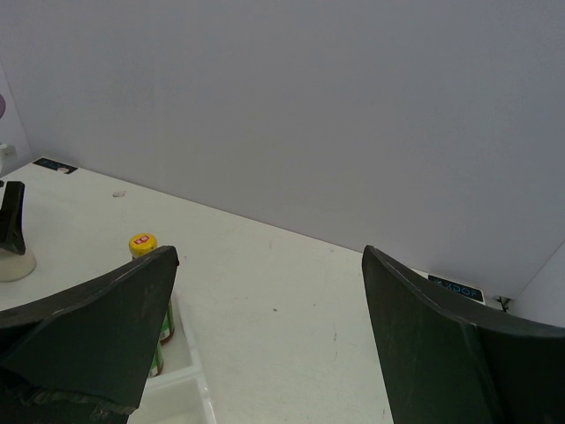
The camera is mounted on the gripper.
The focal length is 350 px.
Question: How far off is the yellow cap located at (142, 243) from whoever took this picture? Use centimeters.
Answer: 42.4 centimetres from the camera.

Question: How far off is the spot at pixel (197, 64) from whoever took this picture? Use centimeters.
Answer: 63.5 centimetres from the camera.

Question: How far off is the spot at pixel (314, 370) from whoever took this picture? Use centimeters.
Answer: 52.7 centimetres from the camera.

